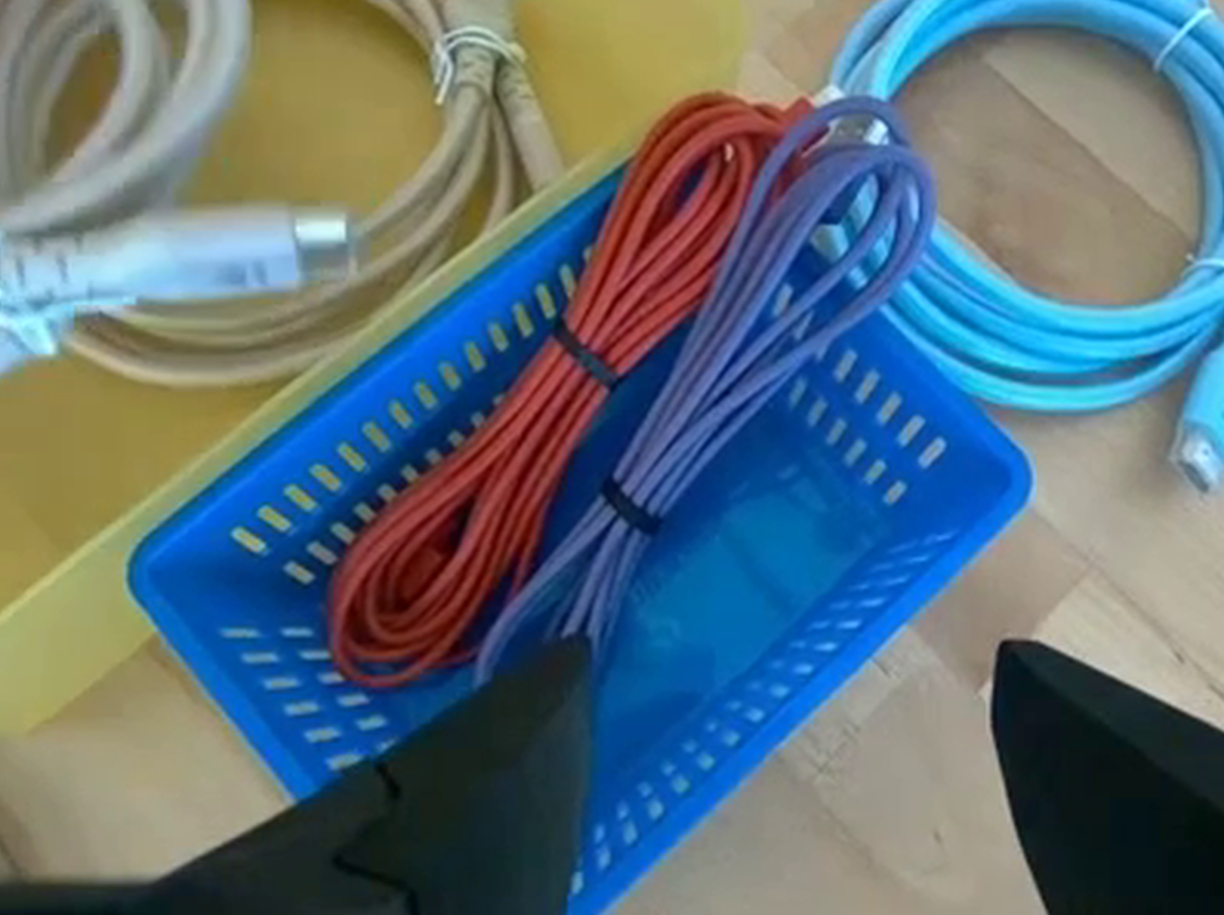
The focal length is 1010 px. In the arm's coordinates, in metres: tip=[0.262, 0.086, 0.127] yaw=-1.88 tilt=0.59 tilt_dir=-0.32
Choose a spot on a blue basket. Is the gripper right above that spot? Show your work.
Blue basket: at (778, 546)
Where the gripper would land: (761, 712)
Gap right in the image: about 0.009 m
Gap up in the image: about 0.045 m
Image right, in the arm's axes = (cos(yaw), sin(yaw)) = (cos(-1.88), sin(-1.88)) = (-0.304, -0.953)
Image up, in the arm's axes = (-sin(yaw), cos(yaw)) = (0.953, -0.304)
Move = gap right * image right + gap up * image up = 0.009 * (-0.304, -0.953) + 0.045 * (0.953, -0.304) = (0.040, -0.022) m
Target = tip + move = (0.262, 0.086) + (0.040, -0.022) = (0.302, 0.064) m
Length of the move = sqrt(0.040^2 + (-0.022)^2) = 0.046 m
Lined up (within 0.02 m)? 0.046 >= 0.02, so no
